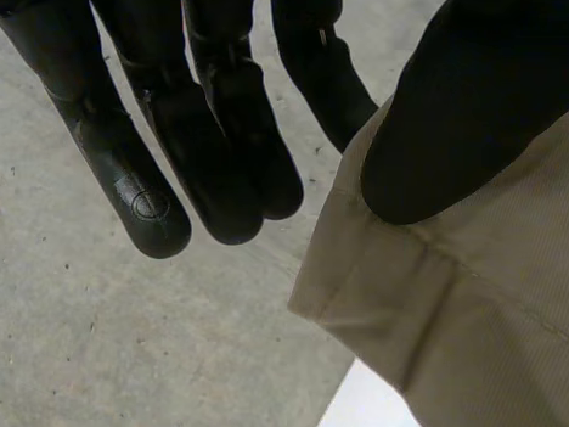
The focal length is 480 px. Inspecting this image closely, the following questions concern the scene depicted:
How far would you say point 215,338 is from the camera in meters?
0.509

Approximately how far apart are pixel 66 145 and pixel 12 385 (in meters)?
0.253

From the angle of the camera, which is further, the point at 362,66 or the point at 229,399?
the point at 362,66

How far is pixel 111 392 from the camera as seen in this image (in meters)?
0.475

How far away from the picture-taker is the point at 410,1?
66.1 cm

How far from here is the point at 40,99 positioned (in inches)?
20.81

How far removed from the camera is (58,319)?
48.1cm

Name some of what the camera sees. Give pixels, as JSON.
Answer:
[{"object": "stitched leg hem", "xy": [384, 305]}]

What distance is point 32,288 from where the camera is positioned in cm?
48.2

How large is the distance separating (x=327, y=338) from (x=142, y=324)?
20.4cm

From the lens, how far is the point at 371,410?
1.358 feet

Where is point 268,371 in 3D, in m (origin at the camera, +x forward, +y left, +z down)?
(0.512, 0.018, 0.173)

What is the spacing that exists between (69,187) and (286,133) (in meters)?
0.250

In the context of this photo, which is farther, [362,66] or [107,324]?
[362,66]

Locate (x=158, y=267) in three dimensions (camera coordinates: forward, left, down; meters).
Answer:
(0.513, 0.136, 0.058)

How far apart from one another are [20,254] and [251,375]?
27.1 centimetres

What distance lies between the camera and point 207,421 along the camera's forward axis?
0.487 metres
